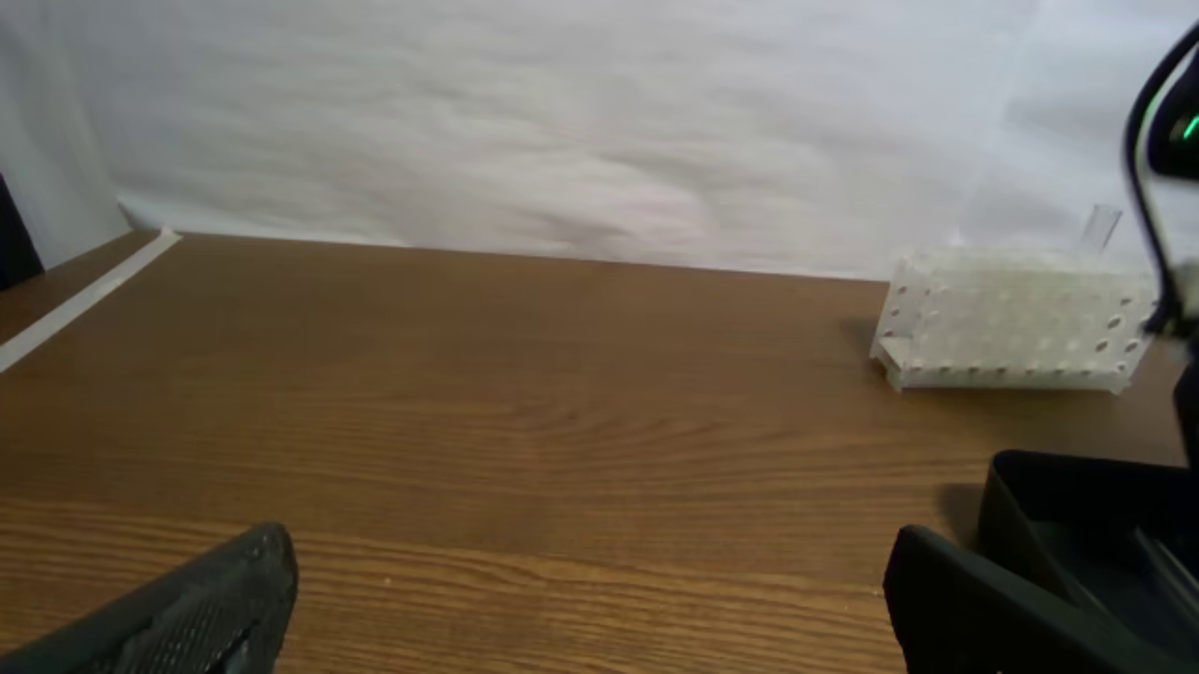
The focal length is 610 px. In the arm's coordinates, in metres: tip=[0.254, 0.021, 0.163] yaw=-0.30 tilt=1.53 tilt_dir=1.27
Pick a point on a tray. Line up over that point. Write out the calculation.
Tray: at (1108, 525)
Spot straight below the gripper: below the image
Gap right in the image ≈ 0.278 m
Gap up in the image ≈ 0.188 m
Image right, in the arm's axes = (cos(yaw), sin(yaw)) = (cos(-0.30), sin(-0.30)) = (0.955, -0.296)
Image up, in the arm's axes = (-sin(yaw), cos(yaw)) = (0.296, 0.955)
Move = gap right × image right + gap up × image up = 0.278 × (0.955, -0.296) + 0.188 × (0.296, 0.955) = (0.321, 0.097) m
Target = tip + move = (0.254, 0.021) + (0.321, 0.097) = (0.575, 0.118) m
Length of the move = √(0.321² + 0.097²) = 0.335 m
Lined up to begin with (within 0.02 m)? 0.335 ≥ 0.02, so no
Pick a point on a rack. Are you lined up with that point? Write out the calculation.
Rack: at (1014, 321)
Spot straight below the gripper: below the image
Gap right in the image ≈ 0.284 m
Gap up in the image ≈ 0.328 m
Image right, in the arm's axes = (cos(yaw), sin(yaw)) = (cos(-0.30), sin(-0.30)) = (0.955, -0.296)
Image up, in the arm's axes = (-sin(yaw), cos(yaw)) = (0.296, 0.955)
Move = gap right × image right + gap up × image up = 0.284 × (0.955, -0.296) + 0.328 × (0.296, 0.955) = (0.368, 0.229) m
Target = tip + move = (0.254, 0.021) + (0.368, 0.229) = (0.622, 0.250) m
Length of the move = √(0.368² + 0.229²) = 0.433 m
Lined up (within 0.02 m)? 0.433 ≥ 0.02, so no
